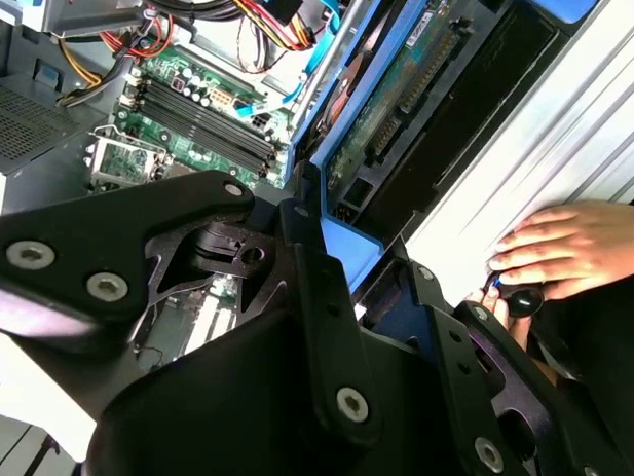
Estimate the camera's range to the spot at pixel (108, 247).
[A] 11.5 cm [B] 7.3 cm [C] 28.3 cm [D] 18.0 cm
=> [B]
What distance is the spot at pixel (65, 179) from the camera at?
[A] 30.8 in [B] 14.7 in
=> [B]
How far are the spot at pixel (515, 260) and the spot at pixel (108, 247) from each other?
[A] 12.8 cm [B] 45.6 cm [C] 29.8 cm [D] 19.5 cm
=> [B]
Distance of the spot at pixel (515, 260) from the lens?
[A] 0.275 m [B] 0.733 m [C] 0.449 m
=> [C]
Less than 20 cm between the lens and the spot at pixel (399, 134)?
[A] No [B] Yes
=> [B]
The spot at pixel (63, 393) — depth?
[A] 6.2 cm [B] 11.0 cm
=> [A]
